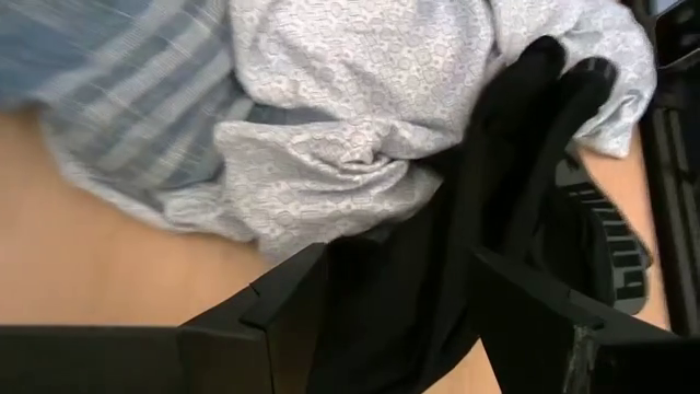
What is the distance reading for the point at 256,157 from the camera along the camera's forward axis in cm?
14.7

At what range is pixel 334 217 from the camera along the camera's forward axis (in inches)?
5.96

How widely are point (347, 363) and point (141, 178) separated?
0.122 m

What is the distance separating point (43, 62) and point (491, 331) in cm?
18.6

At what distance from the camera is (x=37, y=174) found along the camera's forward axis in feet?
0.621

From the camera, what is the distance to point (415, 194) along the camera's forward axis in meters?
0.163

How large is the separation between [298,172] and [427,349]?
3.48 inches

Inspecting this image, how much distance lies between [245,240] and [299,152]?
0.062 meters

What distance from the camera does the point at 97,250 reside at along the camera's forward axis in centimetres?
18.3

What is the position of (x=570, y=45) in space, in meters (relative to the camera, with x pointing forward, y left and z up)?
(0.221, -0.137, 0.098)

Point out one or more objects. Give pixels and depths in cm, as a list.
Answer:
- black cloth (421,296): 14.8 cm

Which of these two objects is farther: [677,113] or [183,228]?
[677,113]

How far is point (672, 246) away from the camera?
0.225 m

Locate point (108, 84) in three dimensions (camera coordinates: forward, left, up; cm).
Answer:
(14.0, 9.8, 4.6)

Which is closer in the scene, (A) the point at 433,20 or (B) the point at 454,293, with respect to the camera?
(B) the point at 454,293

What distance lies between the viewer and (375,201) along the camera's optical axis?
0.503 ft

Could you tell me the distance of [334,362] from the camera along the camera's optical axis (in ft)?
0.476

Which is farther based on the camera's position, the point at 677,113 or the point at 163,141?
the point at 677,113
